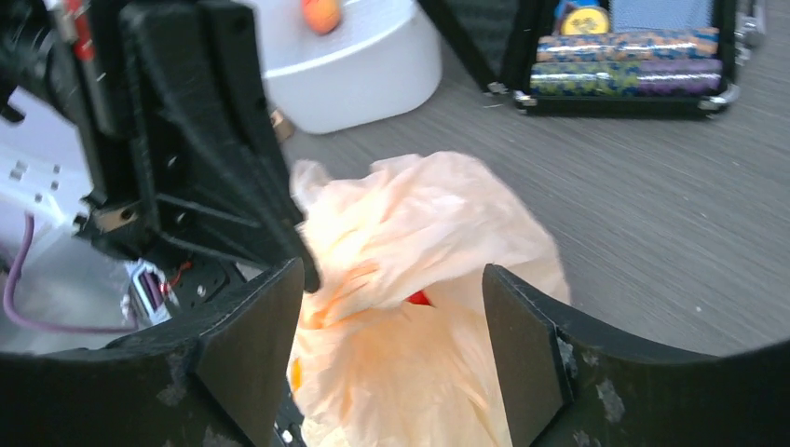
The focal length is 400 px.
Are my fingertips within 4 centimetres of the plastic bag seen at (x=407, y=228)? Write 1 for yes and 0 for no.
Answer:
1
